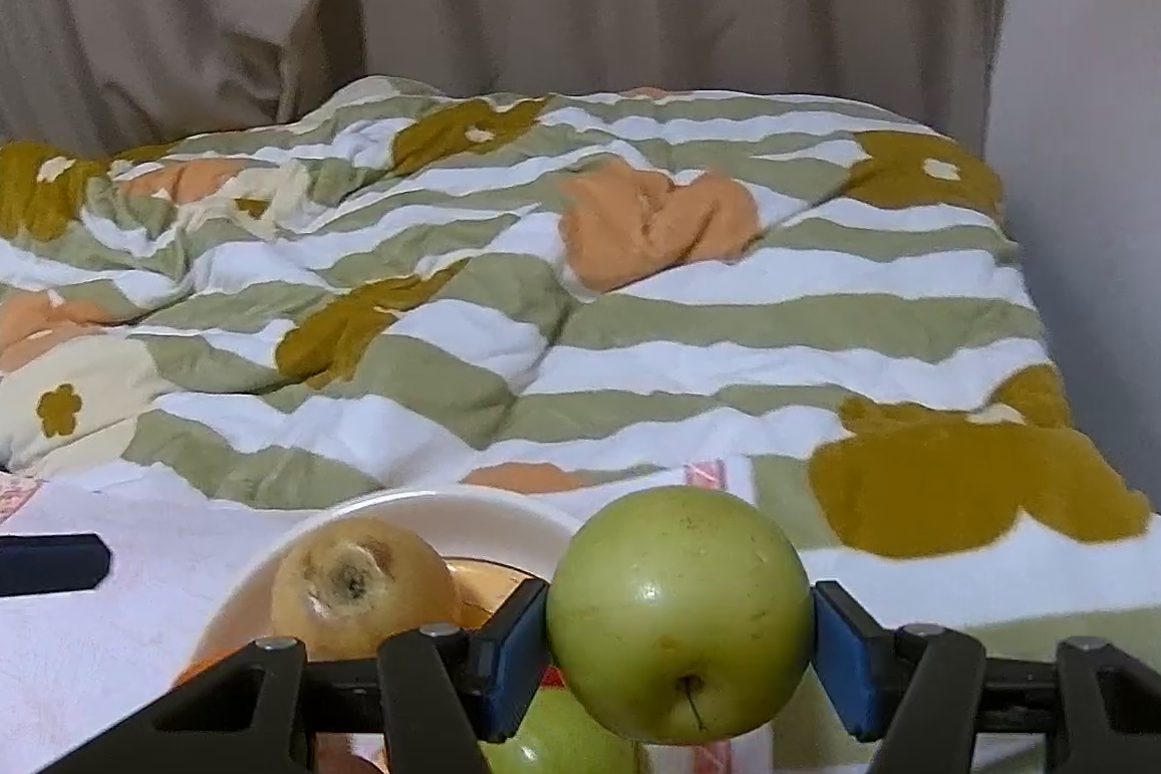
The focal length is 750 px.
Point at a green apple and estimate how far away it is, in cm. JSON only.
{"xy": [678, 599], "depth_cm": 12.0}
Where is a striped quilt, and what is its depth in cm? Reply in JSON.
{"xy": [361, 296], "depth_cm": 73.8}
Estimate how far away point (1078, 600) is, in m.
0.378
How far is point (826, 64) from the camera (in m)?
1.223
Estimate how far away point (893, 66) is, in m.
1.201
